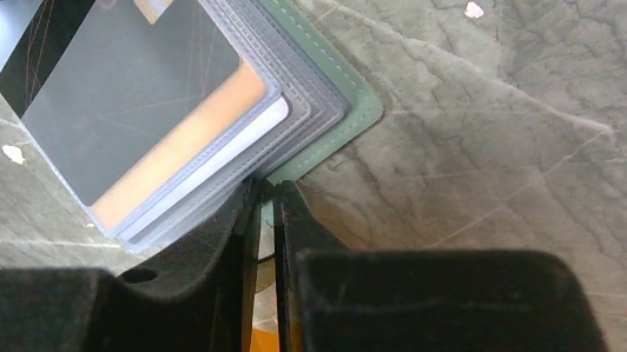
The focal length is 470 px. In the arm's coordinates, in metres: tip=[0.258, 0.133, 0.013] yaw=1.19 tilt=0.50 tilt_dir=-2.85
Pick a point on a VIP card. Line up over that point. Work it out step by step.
VIP card: pixel (124, 77)
Where the gripper would land: (279, 175)
Error right in the image ~ -0.041 m
Error up in the image ~ 0.036 m
Image right, in the arm's axes = (cos(yaw), sin(yaw)) = (cos(1.19), sin(1.19)) = (0.372, 0.928)
Image up, in the arm's axes = (-sin(yaw), cos(yaw)) = (-0.928, 0.372)
Move = error right * image right + error up * image up = -0.041 * (0.372, 0.928) + 0.036 * (-0.928, 0.372) = (-0.049, -0.025) m
Target = tip + move = (0.258, 0.133) + (-0.049, -0.025) = (0.209, 0.108) m
Length of the move = sqrt((-0.049)**2 + (-0.025)**2) = 0.055 m
Lined up before the move (within 0.02 m)? 0.055 >= 0.02, so no
